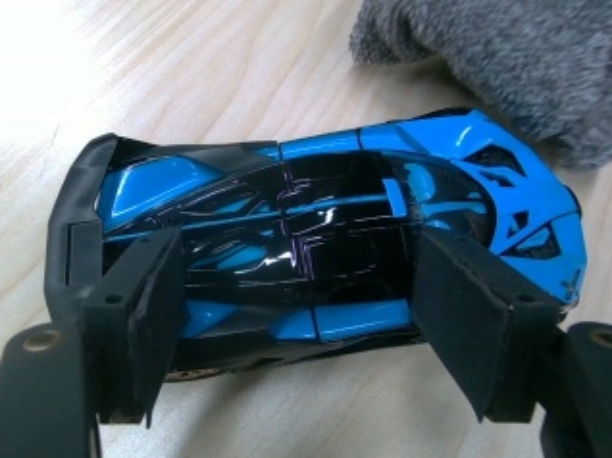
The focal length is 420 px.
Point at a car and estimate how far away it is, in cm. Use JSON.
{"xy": [301, 214], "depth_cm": 11.2}
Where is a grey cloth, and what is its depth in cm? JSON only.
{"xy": [561, 60], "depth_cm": 13.2}
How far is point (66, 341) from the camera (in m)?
0.063
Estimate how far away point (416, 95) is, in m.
0.170
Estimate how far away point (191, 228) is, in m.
0.106
